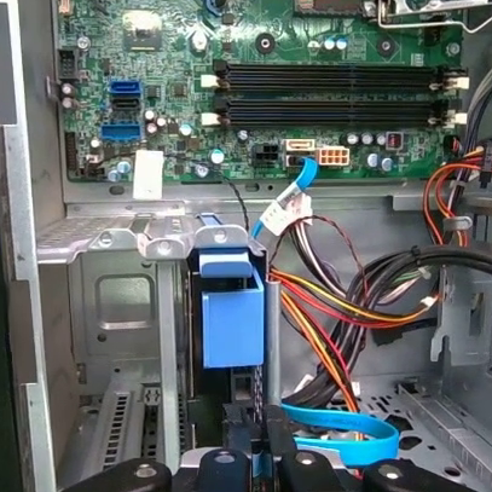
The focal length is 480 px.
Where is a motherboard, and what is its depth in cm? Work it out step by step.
Location: (242, 61)
Edges: (58, 64), (458, 64)
Span in the image = 458 - 58 = 400 px
Actual span ≈ 24.2 cm
Depth = focal length × actual span / span in the image = 480 × 24.2 / 400 = 29.0 cm
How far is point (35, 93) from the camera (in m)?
0.236
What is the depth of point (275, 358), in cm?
17.4
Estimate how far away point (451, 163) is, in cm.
28.3
